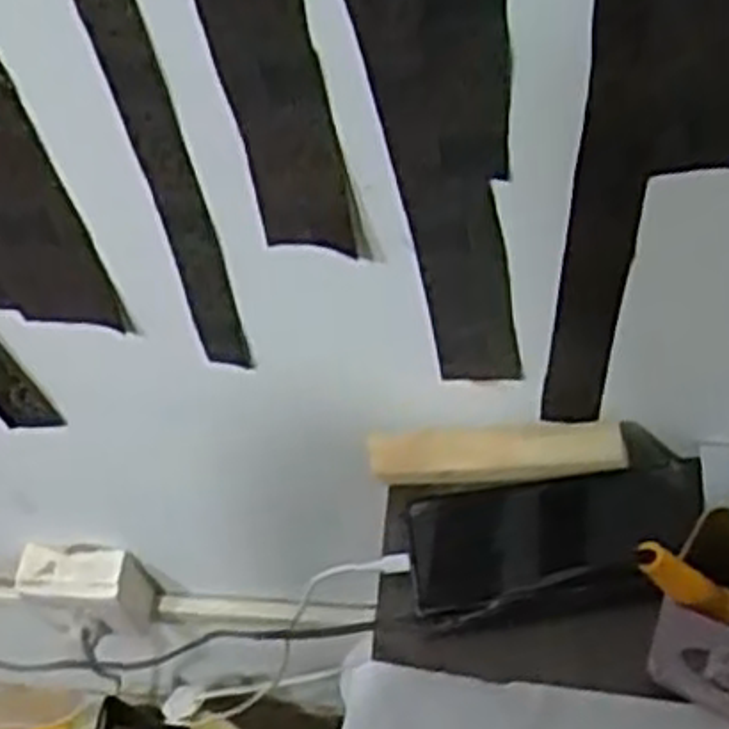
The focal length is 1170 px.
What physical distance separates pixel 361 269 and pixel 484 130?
0.12 m

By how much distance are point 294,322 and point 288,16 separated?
207mm

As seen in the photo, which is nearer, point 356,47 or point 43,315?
point 356,47

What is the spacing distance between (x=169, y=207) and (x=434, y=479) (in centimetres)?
21.9

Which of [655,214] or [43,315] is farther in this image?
[43,315]

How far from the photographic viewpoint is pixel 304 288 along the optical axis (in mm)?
627

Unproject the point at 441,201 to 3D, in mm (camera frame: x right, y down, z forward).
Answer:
(36, -76, 552)

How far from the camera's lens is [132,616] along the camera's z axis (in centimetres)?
103.9

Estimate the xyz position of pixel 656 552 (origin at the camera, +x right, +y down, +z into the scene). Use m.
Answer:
(0.125, 0.080, 0.495)

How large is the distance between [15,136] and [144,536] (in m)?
0.41

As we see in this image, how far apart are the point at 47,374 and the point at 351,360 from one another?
19.5 centimetres

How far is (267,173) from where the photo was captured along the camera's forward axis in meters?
0.56

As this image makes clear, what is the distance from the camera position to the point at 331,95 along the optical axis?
0.50 metres

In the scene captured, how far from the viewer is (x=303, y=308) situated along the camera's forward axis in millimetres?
644

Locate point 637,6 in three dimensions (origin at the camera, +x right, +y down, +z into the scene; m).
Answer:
(0.102, -0.134, 0.437)

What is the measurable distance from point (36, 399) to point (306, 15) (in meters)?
0.37

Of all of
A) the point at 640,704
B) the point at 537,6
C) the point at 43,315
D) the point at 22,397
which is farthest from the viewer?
the point at 22,397

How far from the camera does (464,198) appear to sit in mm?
549

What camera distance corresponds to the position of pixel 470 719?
0.61 metres

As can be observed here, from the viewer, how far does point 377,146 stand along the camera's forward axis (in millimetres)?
524

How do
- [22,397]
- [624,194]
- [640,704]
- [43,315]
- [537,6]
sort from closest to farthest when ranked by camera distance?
1. [537,6]
2. [624,194]
3. [640,704]
4. [43,315]
5. [22,397]

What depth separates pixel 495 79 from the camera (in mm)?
492

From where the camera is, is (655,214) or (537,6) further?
(655,214)
